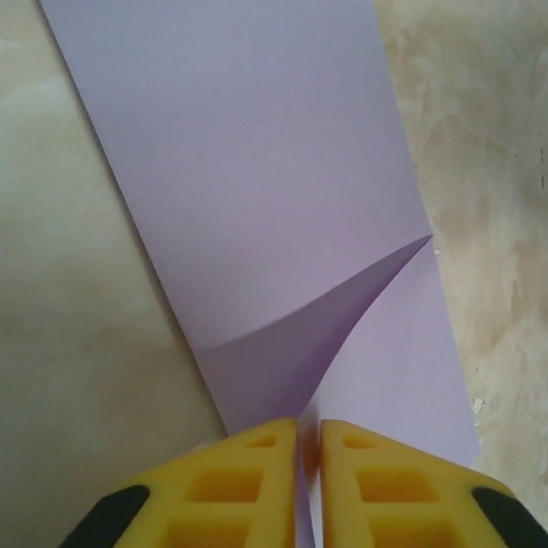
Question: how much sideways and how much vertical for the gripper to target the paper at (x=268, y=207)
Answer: The offset is 1.1 centimetres left and 3.8 centimetres up.

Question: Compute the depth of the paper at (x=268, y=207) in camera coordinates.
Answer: The camera is 11.3 centimetres from the paper at (x=268, y=207).

